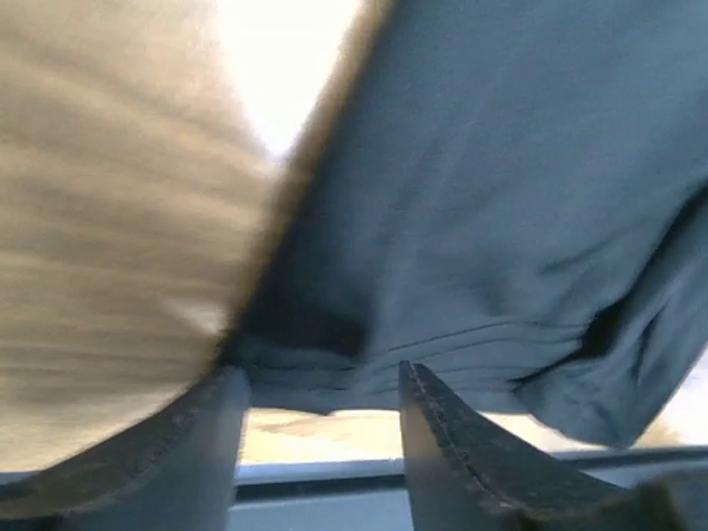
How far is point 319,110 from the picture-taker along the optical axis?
116 mm

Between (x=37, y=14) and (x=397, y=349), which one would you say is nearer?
(x=37, y=14)

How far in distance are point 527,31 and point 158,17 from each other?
0.07 m

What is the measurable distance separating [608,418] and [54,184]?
0.25 meters

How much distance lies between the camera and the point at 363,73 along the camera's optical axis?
0.378 ft

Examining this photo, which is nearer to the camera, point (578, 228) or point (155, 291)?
point (155, 291)

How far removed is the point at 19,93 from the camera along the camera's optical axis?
0.09 m

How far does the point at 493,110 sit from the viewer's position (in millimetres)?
137

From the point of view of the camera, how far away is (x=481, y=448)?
0.291 ft

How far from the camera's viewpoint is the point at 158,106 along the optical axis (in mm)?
102

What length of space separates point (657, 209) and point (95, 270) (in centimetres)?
16.8

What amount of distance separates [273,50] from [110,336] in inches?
2.68

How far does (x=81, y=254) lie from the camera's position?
11.2cm

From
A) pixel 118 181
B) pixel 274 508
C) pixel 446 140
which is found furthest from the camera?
pixel 274 508

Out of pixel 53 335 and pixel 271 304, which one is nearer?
pixel 53 335

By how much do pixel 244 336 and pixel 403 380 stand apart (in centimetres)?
4.0

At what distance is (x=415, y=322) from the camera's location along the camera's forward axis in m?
0.17

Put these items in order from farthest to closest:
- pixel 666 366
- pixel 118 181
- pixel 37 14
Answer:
pixel 666 366, pixel 118 181, pixel 37 14

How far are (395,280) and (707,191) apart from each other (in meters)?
0.12

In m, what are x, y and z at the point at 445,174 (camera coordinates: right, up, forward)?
(0.021, 0.021, 0.140)

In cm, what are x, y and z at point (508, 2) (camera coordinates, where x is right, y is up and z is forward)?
(3.0, 5.0, 12.0)

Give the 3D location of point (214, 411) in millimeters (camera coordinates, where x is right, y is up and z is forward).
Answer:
(-28, -29, 118)

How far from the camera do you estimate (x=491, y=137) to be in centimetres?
14.2
